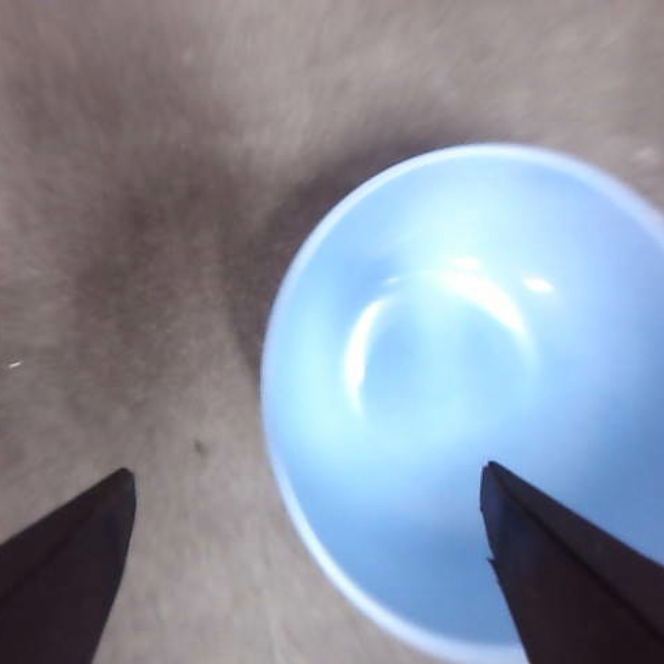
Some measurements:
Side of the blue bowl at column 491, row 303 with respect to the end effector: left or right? Right
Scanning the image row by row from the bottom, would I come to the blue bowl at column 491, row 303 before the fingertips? No
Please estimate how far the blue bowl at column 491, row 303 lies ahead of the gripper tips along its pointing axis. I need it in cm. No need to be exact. 10 cm
